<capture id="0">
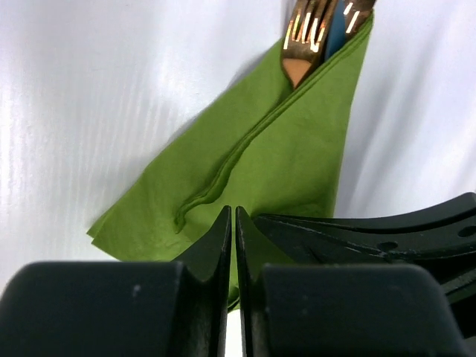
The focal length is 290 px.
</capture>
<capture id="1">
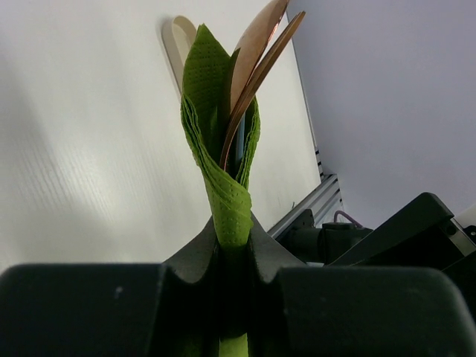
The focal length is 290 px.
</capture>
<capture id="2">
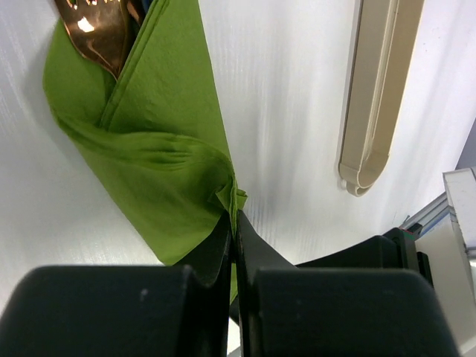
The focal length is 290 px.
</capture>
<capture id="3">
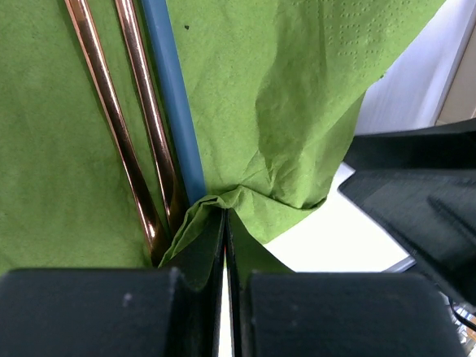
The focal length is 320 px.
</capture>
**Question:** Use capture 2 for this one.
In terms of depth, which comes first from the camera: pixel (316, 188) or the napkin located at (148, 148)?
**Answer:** The napkin located at (148, 148).

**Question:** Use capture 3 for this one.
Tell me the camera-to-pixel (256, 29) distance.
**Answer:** 11.4 cm.

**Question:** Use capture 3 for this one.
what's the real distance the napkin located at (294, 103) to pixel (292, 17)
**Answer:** 3.2 cm.

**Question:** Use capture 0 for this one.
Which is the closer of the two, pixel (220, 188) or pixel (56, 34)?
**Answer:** Pixel (56, 34).

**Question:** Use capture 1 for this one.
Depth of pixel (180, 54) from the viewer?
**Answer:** 36.0 cm.

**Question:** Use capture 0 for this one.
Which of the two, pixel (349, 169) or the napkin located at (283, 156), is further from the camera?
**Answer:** Pixel (349, 169).

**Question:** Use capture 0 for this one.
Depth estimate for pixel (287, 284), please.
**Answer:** 3.3 cm.

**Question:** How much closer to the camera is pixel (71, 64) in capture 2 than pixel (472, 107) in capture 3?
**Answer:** 10.3 cm.

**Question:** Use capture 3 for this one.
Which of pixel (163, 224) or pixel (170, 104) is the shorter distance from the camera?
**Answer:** Pixel (170, 104).

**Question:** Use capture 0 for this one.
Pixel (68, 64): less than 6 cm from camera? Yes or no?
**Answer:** No.

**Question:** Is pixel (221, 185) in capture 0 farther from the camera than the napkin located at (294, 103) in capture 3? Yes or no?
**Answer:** Yes.

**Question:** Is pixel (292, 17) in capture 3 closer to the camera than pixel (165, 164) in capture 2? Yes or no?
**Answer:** Yes.

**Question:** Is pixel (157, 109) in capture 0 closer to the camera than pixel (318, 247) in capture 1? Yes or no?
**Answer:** Yes.

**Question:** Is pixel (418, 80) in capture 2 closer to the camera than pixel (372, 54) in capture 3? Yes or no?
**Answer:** No.

